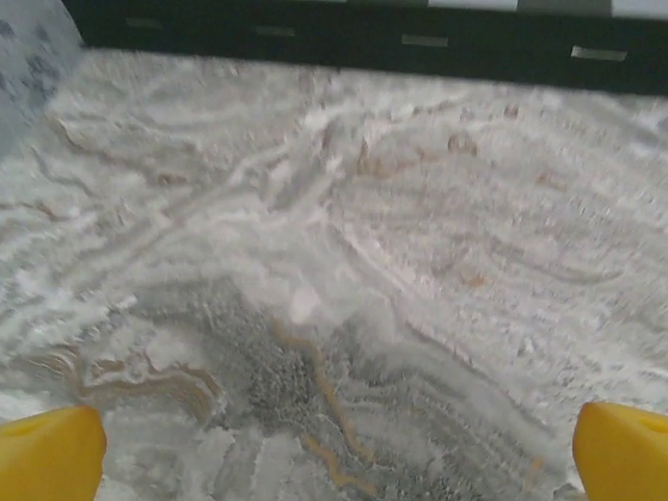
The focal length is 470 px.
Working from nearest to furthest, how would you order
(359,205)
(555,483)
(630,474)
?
1. (630,474)
2. (555,483)
3. (359,205)

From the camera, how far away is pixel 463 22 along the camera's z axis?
0.725 ft

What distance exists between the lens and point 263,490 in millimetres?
147

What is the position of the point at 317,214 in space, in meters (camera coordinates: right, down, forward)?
(-0.007, -0.016, 0.207)

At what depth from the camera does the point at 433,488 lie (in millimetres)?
143

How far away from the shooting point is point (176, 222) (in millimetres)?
212

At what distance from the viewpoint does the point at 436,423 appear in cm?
15.4

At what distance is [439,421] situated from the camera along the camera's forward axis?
15.4 cm

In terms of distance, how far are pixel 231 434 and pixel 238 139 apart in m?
0.14

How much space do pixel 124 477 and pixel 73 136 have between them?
18.5 cm

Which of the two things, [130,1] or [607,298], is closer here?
[607,298]

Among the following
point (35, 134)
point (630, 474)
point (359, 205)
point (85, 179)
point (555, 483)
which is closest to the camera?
point (630, 474)

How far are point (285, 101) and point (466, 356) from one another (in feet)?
0.54

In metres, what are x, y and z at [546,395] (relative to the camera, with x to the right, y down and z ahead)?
(0.071, 0.048, 0.156)

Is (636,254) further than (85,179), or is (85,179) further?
(85,179)

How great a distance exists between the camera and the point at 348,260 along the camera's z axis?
0.19 m

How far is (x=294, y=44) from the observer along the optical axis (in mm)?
256

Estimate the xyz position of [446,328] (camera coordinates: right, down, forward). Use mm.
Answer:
(41, 29, 172)

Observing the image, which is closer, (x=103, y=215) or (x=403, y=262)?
(x=403, y=262)

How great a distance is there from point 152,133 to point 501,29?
18.2cm

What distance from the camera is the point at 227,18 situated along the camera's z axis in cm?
25.3

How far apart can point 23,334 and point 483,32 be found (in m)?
0.24

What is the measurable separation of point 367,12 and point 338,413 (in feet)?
0.61
